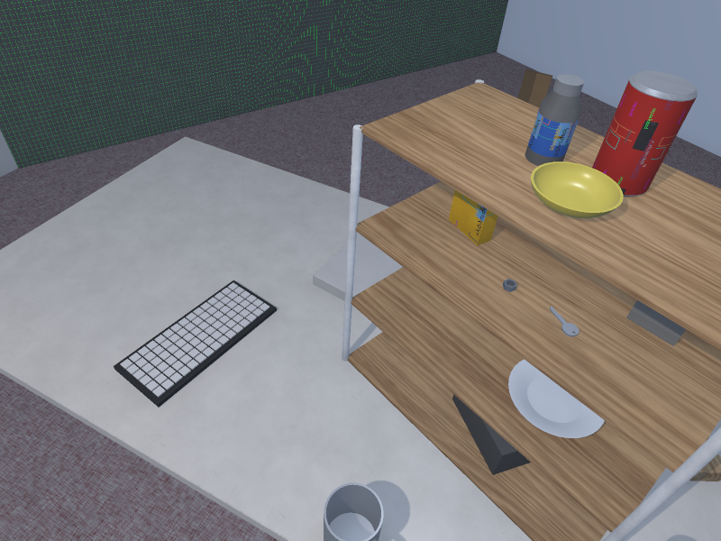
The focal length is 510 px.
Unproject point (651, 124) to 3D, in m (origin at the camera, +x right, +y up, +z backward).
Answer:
(0.298, 0.149, -0.525)

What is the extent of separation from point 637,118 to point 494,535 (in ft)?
2.052

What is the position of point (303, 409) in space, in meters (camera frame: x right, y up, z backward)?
(-0.104, -0.252, -0.927)

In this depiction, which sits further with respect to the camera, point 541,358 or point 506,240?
point 506,240

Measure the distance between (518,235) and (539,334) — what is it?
197 millimetres

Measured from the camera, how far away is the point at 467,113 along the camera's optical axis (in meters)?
0.721

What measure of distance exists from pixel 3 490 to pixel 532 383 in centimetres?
160.2

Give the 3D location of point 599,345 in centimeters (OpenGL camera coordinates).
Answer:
(29.8, -9.4, -63.9)

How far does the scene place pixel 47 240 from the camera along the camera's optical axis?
1.219 m

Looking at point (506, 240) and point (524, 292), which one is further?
point (506, 240)

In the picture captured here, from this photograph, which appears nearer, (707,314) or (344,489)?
(707,314)

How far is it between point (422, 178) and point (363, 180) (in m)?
0.334

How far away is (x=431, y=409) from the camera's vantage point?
93.6 cm

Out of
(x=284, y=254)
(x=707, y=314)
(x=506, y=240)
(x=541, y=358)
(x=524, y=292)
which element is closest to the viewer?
(x=707, y=314)

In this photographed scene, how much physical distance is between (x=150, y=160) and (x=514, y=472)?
1265mm

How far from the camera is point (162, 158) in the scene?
150.6 centimetres

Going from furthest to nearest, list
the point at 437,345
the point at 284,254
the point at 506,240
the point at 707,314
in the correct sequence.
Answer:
the point at 284,254
the point at 437,345
the point at 506,240
the point at 707,314

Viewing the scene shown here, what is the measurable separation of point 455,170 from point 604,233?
0.178 meters

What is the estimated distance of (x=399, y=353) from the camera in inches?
40.40

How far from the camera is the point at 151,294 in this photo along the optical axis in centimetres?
111.2

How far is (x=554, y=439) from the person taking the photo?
0.724 meters

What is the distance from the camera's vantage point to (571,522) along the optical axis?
803 millimetres

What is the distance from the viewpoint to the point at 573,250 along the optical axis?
51.3 cm
